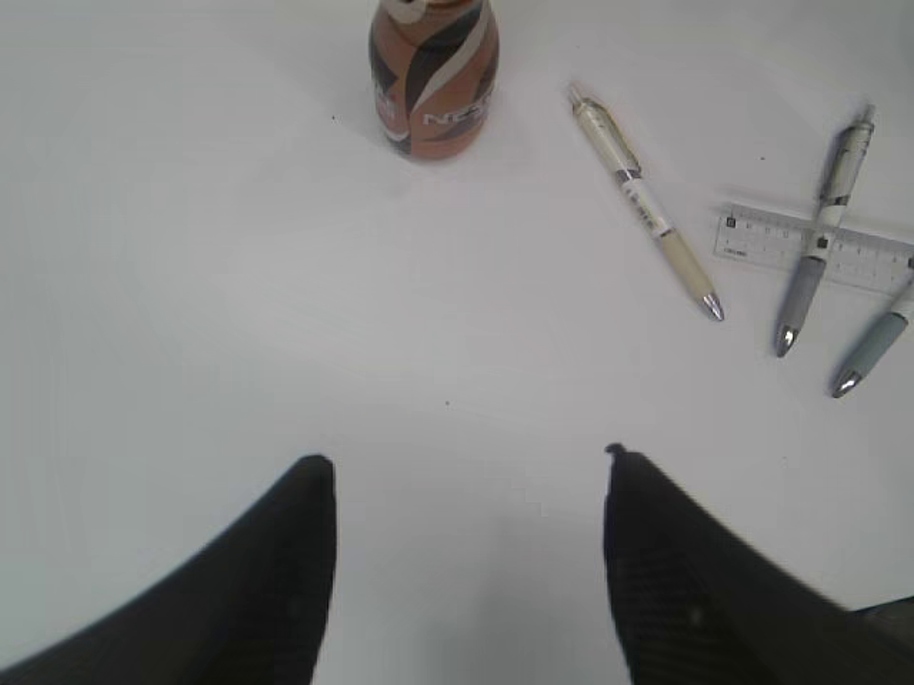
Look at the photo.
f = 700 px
(1) Are my fingertips within 700mm of the ruler?
Solution: yes
(2) sideways and vertical correction to aim the gripper at the pen at pixel (591, 113) in mm?
Solution: 67mm to the right, 41mm up
(3) Before grasping the bottle, what lateral and vertical alignment move is needed in mm?
Solution: 13mm to the left, 74mm up
